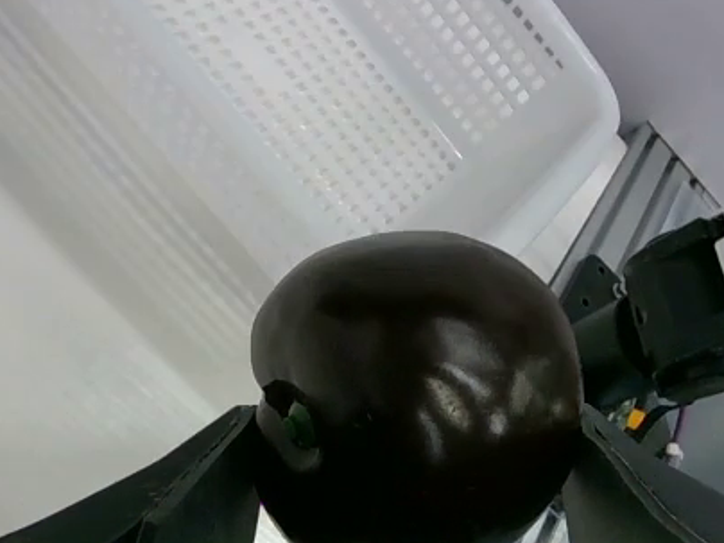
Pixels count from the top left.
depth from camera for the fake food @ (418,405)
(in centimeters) 10.4 centimeters.
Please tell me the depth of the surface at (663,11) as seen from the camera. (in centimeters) 60.4 centimeters.
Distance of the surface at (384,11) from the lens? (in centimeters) 48.4 centimeters.
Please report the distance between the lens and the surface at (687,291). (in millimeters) 352 millimeters.
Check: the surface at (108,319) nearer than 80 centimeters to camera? Yes.
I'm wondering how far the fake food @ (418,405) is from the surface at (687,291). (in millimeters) 295 millimeters.
